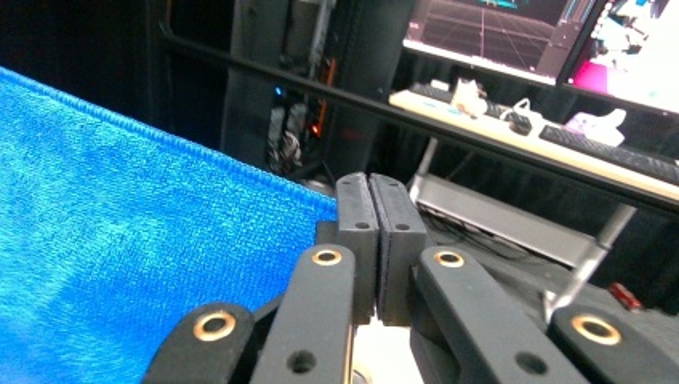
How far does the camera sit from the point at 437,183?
1.545 metres

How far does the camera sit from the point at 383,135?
1.924 metres

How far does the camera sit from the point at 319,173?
2.127 metres

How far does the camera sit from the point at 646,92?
1.127 metres

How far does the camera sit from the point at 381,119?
0.964 metres

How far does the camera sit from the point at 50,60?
1.022 metres

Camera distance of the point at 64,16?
1.021 metres

